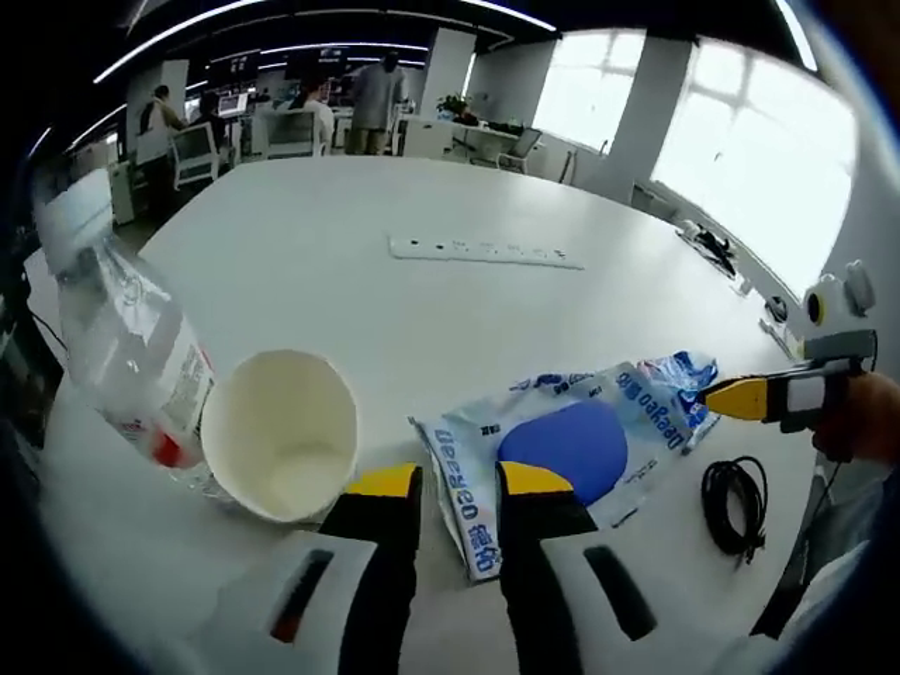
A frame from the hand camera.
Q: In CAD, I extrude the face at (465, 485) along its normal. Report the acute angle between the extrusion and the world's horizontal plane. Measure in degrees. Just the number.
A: 85
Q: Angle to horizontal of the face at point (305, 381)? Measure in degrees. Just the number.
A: 77
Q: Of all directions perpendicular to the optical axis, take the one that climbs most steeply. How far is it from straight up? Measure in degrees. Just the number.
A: 44
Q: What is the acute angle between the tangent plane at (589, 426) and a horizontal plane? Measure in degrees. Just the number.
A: 1
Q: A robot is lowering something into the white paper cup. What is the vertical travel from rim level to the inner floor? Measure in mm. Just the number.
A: 79
